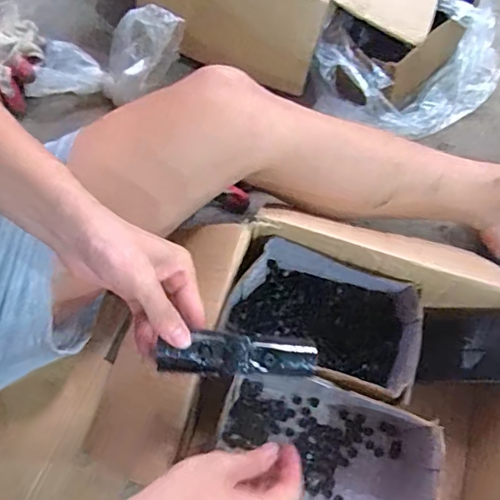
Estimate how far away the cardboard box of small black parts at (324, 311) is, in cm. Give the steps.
Opposite edges: (231, 290), (420, 357)
True size ≈ 22.1 cm
Apparent size = √((420 − 231)² + (357 − 290)²) = 201 px
Focal length ≈ 510 px
Depth = focal length × true size ÷ apparent size = 510 × 22.1 ÷ 201 = 56.1 cm
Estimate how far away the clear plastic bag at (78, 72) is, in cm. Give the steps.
Opposite edges: (25, 95), (183, 34)
True size ≈ 23.6 cm
Apparent size = √((183 − 25)² + (95 − 34)²) = 169 px
Depth = focal length × true size ÷ apparent size = 510 × 23.6 ÷ 169 = 71.2 cm
